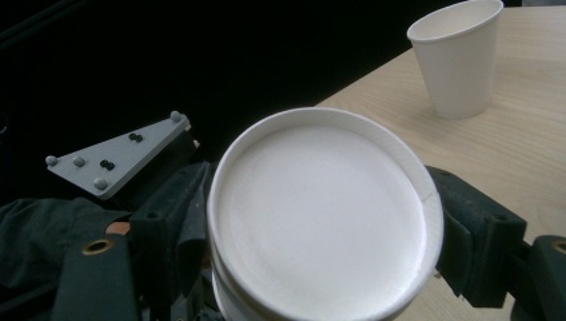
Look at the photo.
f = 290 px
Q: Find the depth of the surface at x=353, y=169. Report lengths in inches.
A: 3.5 in
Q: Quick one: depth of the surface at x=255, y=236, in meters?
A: 0.078 m
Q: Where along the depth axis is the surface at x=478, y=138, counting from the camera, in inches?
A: 12.2 in
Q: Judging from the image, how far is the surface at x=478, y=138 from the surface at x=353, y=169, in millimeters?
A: 293 mm
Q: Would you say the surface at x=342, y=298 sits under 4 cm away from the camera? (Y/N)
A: N
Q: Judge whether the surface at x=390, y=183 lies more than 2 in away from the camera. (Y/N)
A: Y
